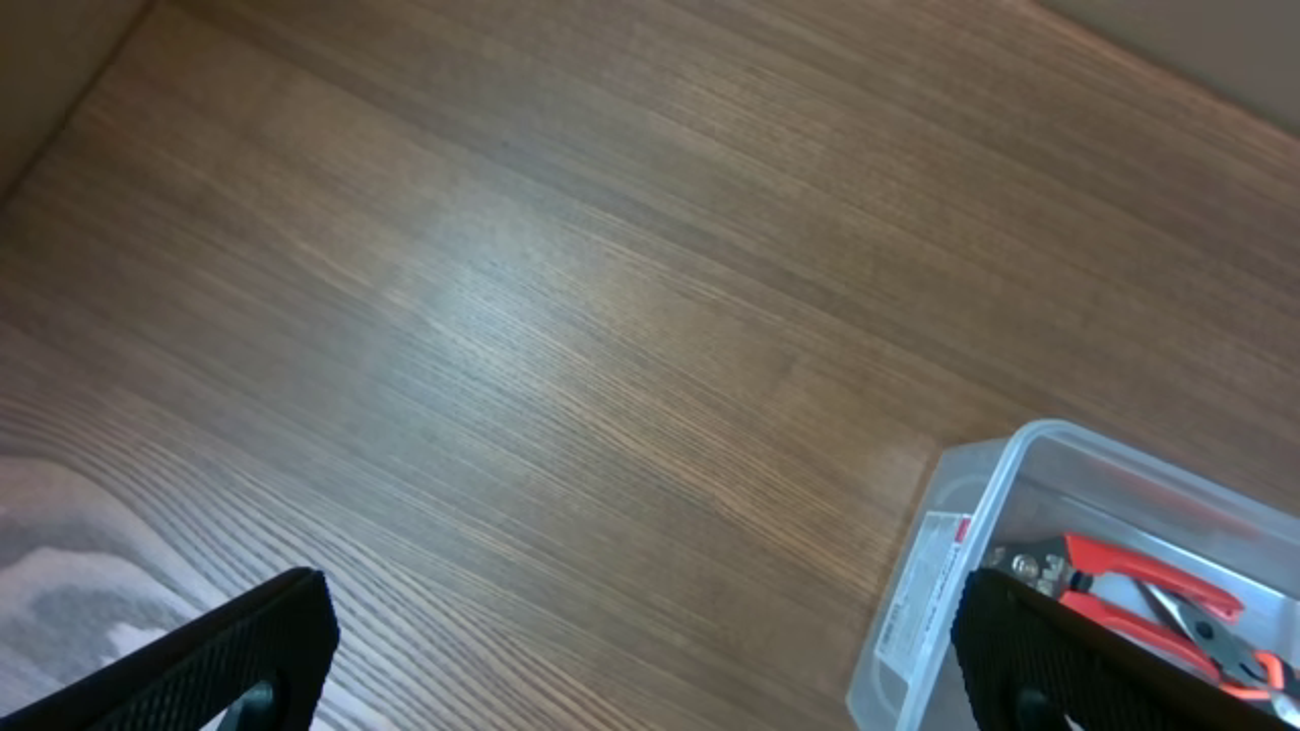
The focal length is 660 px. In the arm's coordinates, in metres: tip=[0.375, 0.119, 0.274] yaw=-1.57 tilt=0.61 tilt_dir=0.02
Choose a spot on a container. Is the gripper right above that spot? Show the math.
Container: at (1045, 484)
Going straight down, the gripper lands at: (652, 501)
Error right in the picture ≈ 0.226 m
Error up in the picture ≈ 0.013 m
Picture right, in the arm's axes = (cos(yaw), sin(yaw)) = (cos(-1.57), sin(-1.57)) = (0.001, -1.000)
Picture up, in the arm's axes = (-sin(yaw), cos(yaw)) = (1.000, 0.001)
Move = error right × picture right + error up × picture up = 0.226 × (0.001, -1.000) + 0.013 × (1.000, 0.001) = (0.013, -0.226) m
New position = tip + move = (0.375, 0.119) + (0.013, -0.226) = (0.388, -0.107) m
Distance to move = √(0.013² + (-0.226)²) = 0.226 m
Lined up (within 0.02 m)? 0.226 ≥ 0.02, so no
